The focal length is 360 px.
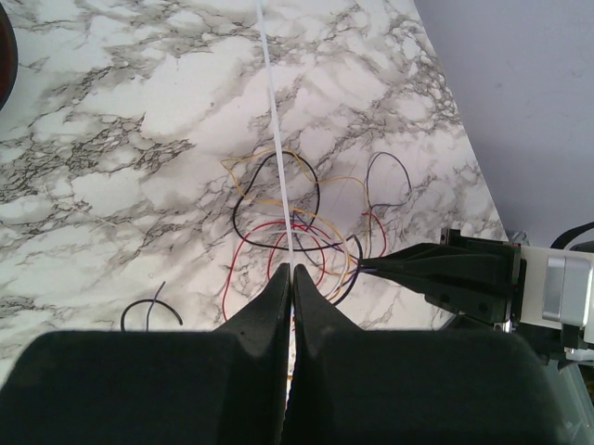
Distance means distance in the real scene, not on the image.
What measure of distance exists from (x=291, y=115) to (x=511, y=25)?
1.651 ft

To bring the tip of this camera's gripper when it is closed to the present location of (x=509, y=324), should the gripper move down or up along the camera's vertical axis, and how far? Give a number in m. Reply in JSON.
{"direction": "down", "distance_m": 0.061}

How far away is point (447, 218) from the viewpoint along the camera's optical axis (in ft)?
2.10

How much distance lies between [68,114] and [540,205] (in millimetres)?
849

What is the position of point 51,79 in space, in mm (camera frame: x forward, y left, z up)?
(322, 220, 130)

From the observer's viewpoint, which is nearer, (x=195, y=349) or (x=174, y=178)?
(x=195, y=349)

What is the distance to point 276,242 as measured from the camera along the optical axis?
42.9 centimetres

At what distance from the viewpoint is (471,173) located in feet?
2.33

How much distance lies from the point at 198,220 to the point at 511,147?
0.69 metres

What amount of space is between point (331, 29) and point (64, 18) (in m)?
0.36

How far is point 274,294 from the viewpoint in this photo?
0.11 m

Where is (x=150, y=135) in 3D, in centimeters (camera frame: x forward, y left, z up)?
(36.5, 14.7, 8.9)

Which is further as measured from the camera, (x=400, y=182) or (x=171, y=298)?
(x=400, y=182)

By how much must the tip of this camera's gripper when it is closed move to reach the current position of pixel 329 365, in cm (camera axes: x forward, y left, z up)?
(-11.6, -0.9, 0.5)

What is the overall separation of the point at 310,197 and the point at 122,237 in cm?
22.8

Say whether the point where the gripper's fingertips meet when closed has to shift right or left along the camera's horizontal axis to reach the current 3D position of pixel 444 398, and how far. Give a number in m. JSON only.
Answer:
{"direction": "right", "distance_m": 0.018}

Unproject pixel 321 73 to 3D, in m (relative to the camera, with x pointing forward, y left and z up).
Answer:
(0.520, -0.036, 0.216)

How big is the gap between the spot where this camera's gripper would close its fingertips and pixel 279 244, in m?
0.28

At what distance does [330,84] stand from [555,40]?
438 mm

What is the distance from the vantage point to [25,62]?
1.026 feet

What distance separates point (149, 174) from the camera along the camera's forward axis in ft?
1.18

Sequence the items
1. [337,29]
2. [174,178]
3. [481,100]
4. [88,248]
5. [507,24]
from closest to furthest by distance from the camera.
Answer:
[88,248] → [174,178] → [337,29] → [507,24] → [481,100]

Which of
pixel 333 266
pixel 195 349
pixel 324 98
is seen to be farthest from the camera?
pixel 324 98

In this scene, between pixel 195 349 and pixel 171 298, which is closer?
pixel 195 349

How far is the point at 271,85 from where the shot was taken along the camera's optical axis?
457 mm

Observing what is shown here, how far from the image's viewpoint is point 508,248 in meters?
0.28

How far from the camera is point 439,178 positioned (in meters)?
0.64
